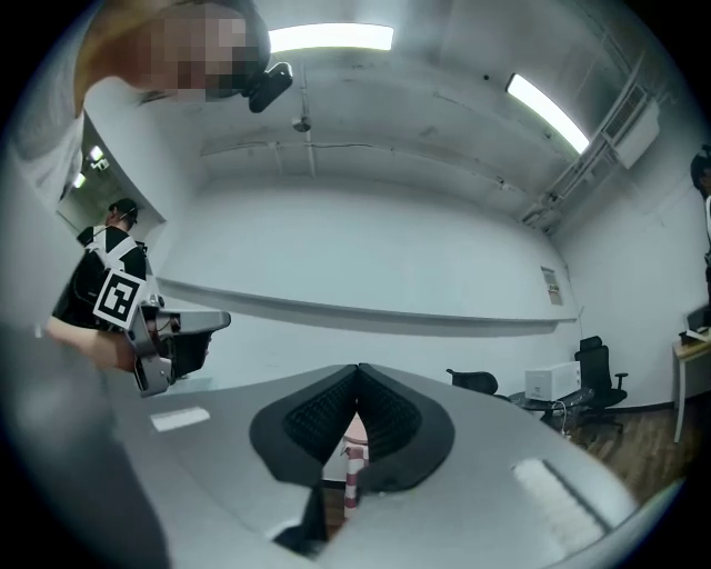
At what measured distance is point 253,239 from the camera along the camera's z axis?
1.443 m

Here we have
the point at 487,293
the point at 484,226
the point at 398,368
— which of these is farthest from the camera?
the point at 484,226

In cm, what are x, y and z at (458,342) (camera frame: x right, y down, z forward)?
(89.1, 54.0, 131.4)

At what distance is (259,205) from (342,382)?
2.113 meters

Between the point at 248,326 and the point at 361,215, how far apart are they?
147.7cm

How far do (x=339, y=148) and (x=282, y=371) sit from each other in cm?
224.9

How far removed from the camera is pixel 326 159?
1.693 m

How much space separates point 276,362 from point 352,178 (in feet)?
7.002

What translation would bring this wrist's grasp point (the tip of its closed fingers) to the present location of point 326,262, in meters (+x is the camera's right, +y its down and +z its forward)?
(-0.259, -0.214, 1.266)

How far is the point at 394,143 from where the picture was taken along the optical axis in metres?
1.513

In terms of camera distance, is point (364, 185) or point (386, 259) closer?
point (386, 259)

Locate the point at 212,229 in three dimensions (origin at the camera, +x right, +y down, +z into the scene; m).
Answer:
(-1.623, -0.589, 1.481)

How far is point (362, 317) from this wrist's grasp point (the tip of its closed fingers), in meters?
1.276

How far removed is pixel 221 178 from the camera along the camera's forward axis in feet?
6.028

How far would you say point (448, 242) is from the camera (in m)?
1.558

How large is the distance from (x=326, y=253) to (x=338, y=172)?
119.5cm

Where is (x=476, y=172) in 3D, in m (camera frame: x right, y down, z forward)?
(1.309, -1.214, 1.434)

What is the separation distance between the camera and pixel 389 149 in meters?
1.418

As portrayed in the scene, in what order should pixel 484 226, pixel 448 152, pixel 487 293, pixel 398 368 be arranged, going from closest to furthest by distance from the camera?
pixel 398 368 < pixel 487 293 < pixel 448 152 < pixel 484 226

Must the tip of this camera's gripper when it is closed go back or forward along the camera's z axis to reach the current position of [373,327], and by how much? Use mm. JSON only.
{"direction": "forward", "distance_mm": 1226}

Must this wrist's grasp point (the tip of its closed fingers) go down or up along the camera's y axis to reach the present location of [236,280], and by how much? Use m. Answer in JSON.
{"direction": "up", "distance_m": 0.066}

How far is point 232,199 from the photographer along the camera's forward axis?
1.669 m

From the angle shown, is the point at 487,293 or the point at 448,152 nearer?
the point at 487,293

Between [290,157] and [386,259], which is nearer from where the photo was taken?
[386,259]

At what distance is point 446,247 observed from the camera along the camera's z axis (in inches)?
60.27

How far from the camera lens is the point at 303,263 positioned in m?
1.359

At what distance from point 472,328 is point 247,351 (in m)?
2.002
